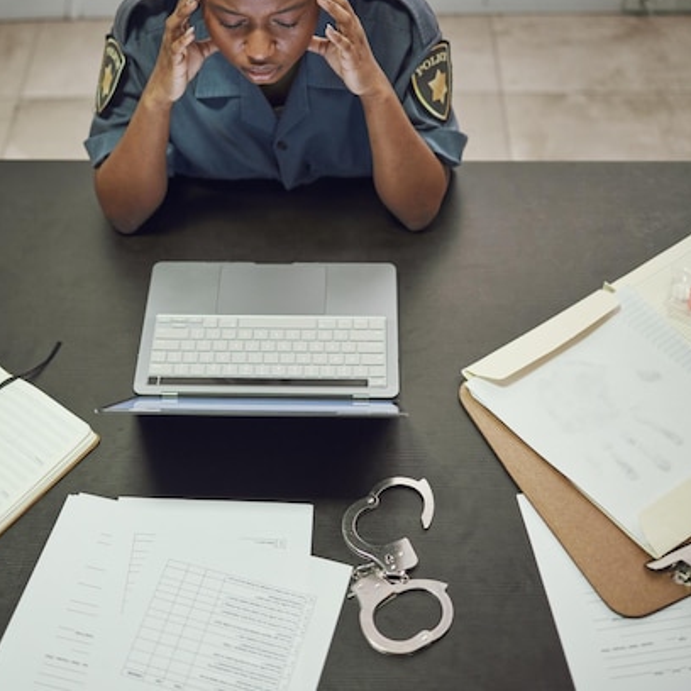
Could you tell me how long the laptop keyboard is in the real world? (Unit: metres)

0.28 m

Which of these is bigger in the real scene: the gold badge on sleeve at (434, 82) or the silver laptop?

The silver laptop

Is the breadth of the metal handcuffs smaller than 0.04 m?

No

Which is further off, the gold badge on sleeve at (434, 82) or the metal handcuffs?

The gold badge on sleeve

